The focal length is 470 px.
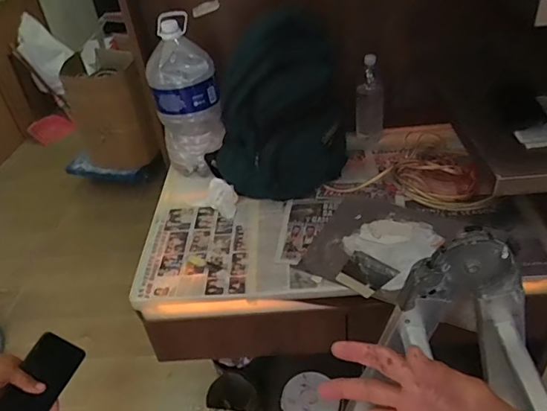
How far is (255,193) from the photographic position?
124.6cm

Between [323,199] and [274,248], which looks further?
[323,199]

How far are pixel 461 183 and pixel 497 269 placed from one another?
605 mm

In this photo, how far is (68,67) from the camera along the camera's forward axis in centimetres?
264.5

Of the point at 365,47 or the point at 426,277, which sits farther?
the point at 365,47

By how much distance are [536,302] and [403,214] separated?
0.349 meters

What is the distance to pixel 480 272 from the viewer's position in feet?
2.000

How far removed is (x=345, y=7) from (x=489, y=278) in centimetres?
70.7

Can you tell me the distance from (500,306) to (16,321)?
199.7 cm

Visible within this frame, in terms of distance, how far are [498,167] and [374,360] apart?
0.549 m

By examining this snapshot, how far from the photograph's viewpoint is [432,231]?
106.6cm

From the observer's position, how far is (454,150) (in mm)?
1253

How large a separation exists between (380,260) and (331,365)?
0.639 meters

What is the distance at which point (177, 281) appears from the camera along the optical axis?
1022 millimetres

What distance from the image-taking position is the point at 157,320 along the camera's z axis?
3.366 feet

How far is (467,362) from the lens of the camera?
1.156 m

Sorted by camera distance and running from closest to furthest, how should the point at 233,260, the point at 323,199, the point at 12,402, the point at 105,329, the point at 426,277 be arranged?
1. the point at 426,277
2. the point at 12,402
3. the point at 233,260
4. the point at 323,199
5. the point at 105,329

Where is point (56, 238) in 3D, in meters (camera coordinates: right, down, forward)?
(-1.082, 0.165, 2.337)

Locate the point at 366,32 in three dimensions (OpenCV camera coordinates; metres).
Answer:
(0.226, -0.421, 1.145)

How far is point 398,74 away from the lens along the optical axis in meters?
1.385

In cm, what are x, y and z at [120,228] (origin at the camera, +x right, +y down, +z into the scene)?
(-79.9, 12.2, 244.4)

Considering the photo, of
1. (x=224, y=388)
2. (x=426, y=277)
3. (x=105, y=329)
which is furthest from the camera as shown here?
(x=105, y=329)
